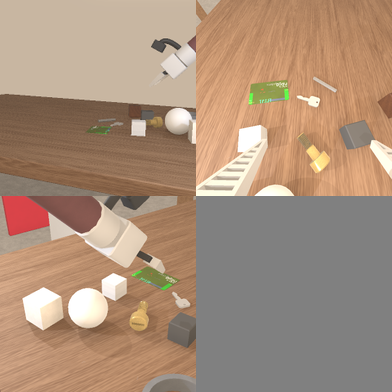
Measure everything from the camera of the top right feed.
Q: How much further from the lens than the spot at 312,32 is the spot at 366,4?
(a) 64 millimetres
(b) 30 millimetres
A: (a)
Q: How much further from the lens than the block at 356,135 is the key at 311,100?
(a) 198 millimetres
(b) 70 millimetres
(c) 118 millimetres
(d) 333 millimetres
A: (b)
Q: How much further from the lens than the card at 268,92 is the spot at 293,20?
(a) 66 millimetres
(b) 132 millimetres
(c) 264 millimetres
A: (b)
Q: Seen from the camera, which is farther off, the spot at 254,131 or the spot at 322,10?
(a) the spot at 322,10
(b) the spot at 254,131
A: (a)
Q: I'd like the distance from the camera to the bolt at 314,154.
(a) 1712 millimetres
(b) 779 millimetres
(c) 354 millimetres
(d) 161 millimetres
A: (d)
